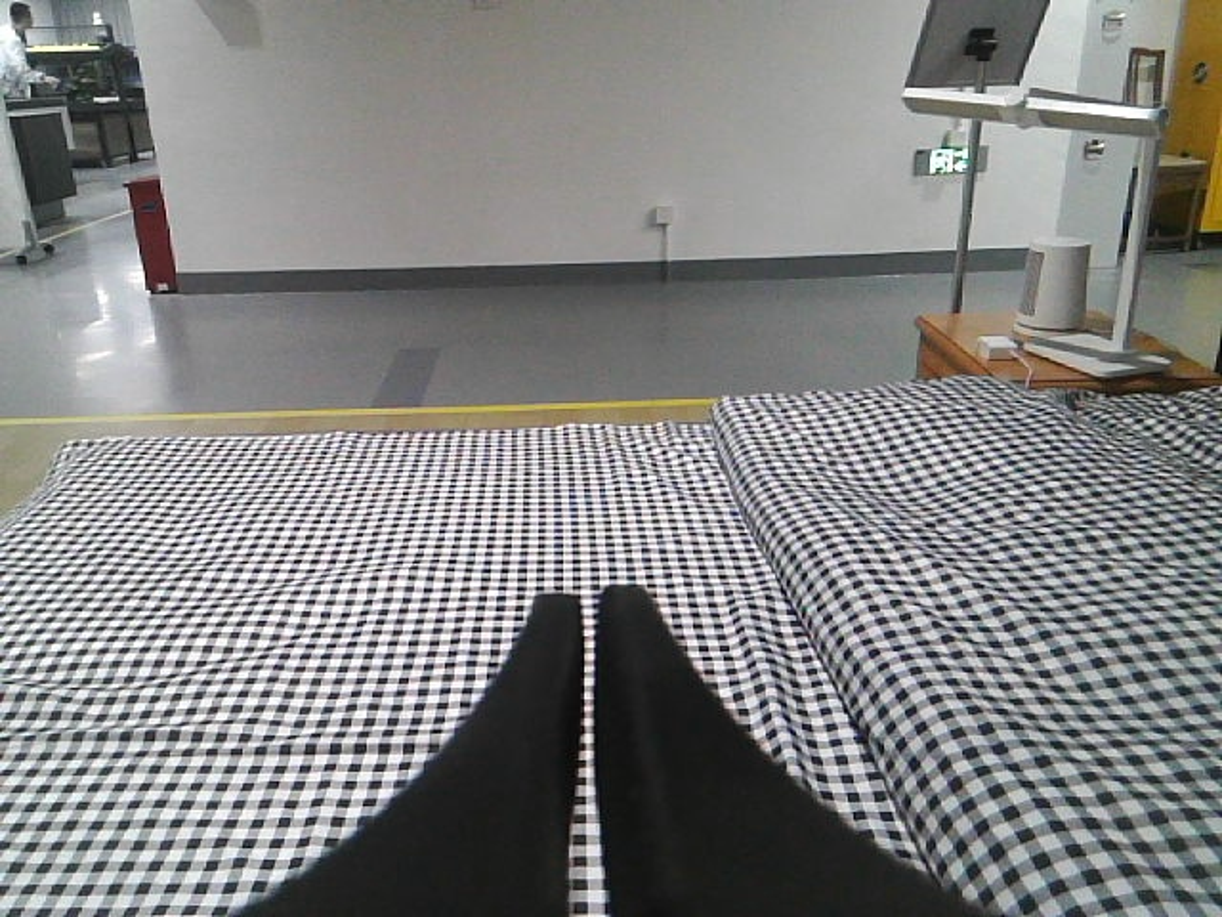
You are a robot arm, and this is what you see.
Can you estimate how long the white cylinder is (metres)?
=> 0.17
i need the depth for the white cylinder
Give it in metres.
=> 1.83
